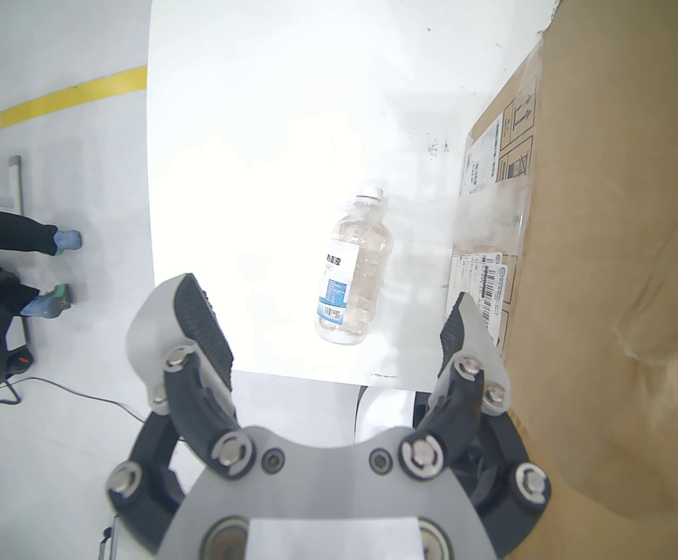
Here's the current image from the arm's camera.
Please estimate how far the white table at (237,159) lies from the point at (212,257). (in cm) ~14.3 centimetres.
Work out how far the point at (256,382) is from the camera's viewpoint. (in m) ~1.075 metres.
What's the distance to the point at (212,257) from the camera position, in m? ~0.370 metres.
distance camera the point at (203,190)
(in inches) ~14.0 inches.
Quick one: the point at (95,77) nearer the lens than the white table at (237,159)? No.
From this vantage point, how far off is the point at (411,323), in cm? ~33.4 centimetres.
